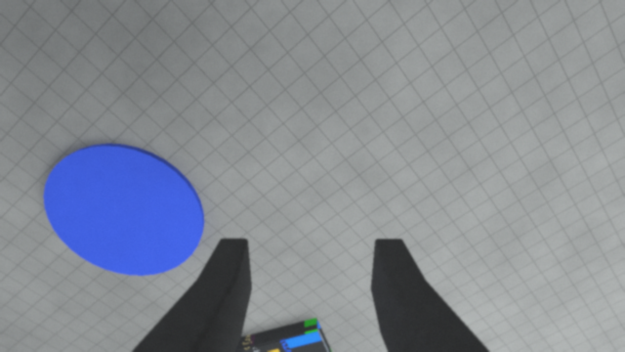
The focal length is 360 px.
### What's the camera depth reading for the point at (216, 106)? Answer in millimeters. No need to be exact. Number only.
181

### Please report the distance between the lens and the coaster at pixel (124, 209). Answer in millimeters. No need to be exact. Number only.
202

### From where this photo was taken, how far away is the point at (373, 19)? Answer in millimeters. No need to be exact. Number only.
165

### what is distance of the point at (357, 241) to the camera
Answer in millimeters. No need to be exact. Number only.
221

### camera distance: the point at (355, 268) less than the point at (420, 169)? Answer yes or no.
No.

### Checking: how far is the point at (294, 282) from my camera right now? Answer in millimeters. No need to be exact. Number only.
235

### From this vantage point, how far off is the point at (612, 143)? Answer in millimeters. No need to be exact. Number only.
196

